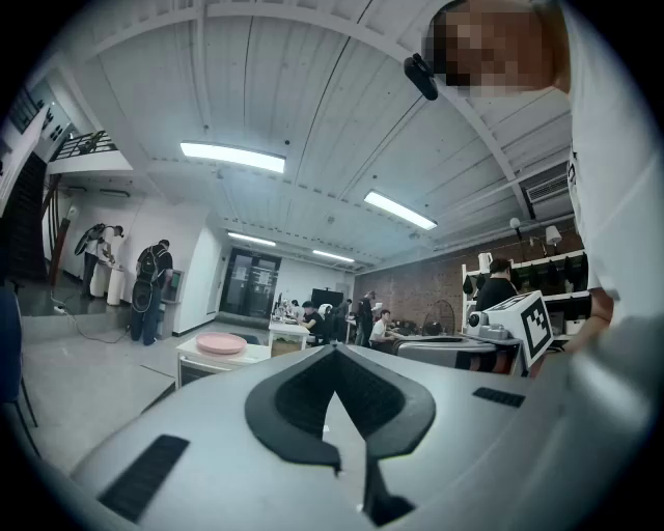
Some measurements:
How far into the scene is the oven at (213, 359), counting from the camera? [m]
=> ~0.51 m
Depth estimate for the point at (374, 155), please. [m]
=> ~1.58 m
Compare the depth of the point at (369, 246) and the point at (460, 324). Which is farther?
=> The point at (369, 246)
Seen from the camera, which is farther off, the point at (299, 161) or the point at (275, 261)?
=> The point at (275, 261)
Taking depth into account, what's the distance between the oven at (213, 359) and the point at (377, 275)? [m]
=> ~4.98 m
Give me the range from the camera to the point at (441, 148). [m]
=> ~1.26 m
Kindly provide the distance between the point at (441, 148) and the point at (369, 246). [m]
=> ~3.09 m
